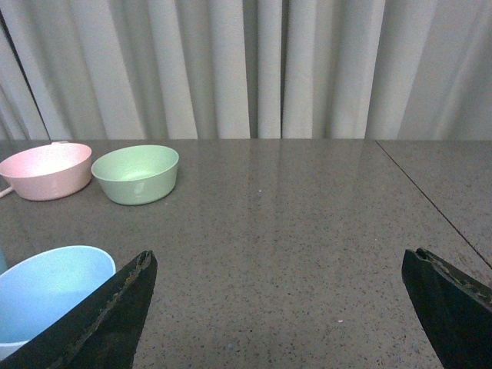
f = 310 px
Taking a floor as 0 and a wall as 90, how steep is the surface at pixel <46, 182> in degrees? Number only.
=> 77
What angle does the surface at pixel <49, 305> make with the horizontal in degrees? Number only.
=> 76
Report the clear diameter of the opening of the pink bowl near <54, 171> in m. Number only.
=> 0.109
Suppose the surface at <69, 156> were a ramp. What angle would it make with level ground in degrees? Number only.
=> 60
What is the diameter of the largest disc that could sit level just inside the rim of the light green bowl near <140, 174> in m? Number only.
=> 0.114
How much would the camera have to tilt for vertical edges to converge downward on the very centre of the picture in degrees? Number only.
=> 61
